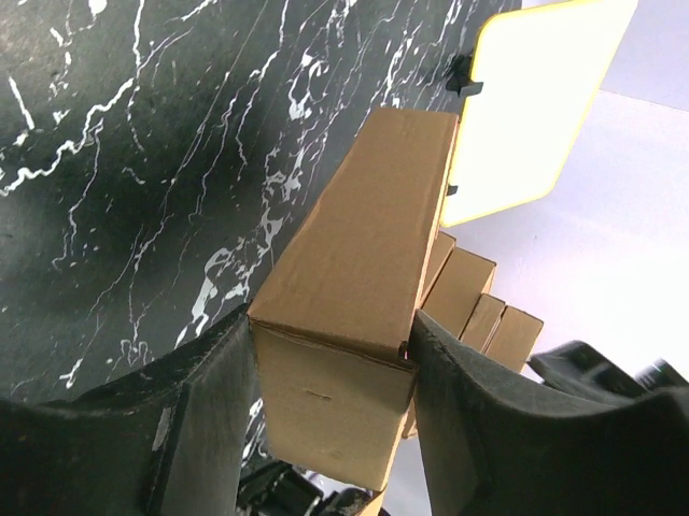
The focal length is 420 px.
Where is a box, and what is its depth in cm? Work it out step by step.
Pixel: (331, 314)
Edge pixels: (268, 277), (419, 303)
Apparent span = sqrt((419 - 268)^2 + (303 - 277)^2) = 153 px
Actual span: about 4.8 cm
Distance from the camera = focal length * actual span / apparent span = 420 * 4.8 / 153 = 13.2 cm
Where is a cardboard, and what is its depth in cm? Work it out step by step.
Pixel: (515, 335)
Edge pixels: (497, 330), (532, 348)
Apparent span = sqrt((532 - 497)^2 + (348 - 330)^2) = 39 px
Actual span: about 5.0 cm
Distance from the camera = focal length * actual span / apparent span = 420 * 5.0 / 39 = 53.8 cm
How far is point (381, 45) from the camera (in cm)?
32.4
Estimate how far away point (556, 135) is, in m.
0.585
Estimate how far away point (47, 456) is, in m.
0.040
